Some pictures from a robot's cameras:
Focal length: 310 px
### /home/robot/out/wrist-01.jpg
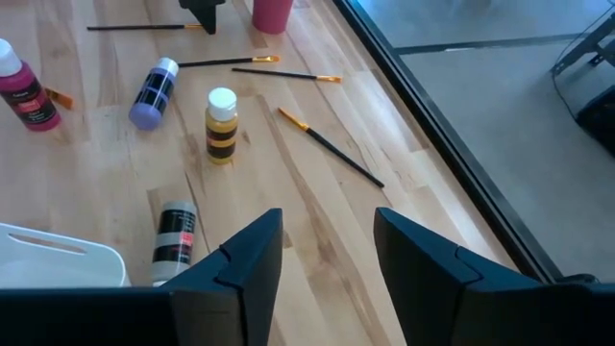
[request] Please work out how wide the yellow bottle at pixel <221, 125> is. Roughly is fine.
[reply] 0.03 m
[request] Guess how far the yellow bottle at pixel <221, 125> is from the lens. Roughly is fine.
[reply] 0.32 m
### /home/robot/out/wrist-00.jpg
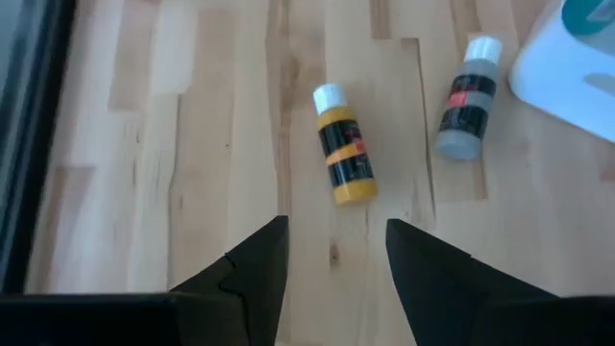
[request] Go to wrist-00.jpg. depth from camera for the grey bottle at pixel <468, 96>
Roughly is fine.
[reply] 0.24 m
